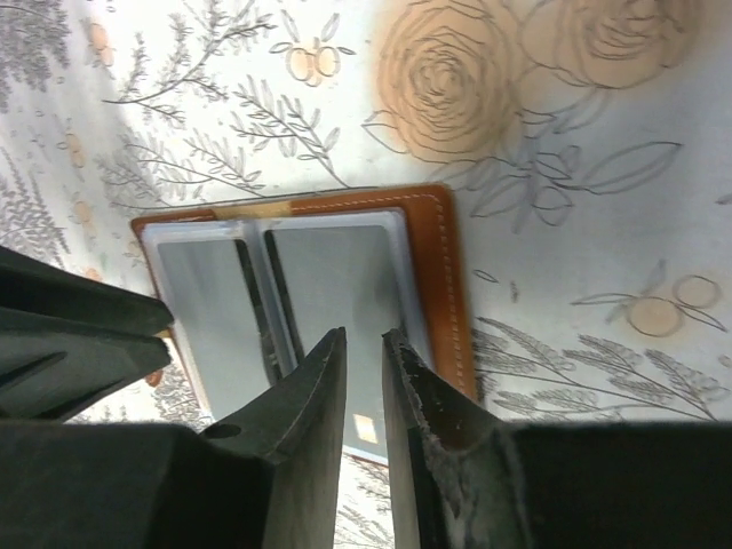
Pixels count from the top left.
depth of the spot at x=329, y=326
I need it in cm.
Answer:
Maybe 17.4 cm.
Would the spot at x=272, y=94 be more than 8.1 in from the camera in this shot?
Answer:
No.
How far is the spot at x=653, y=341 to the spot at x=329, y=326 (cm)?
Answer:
9.9 cm
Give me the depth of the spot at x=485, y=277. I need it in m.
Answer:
The spot at x=485, y=277 sits about 0.140 m away.
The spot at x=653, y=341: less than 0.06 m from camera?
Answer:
No.
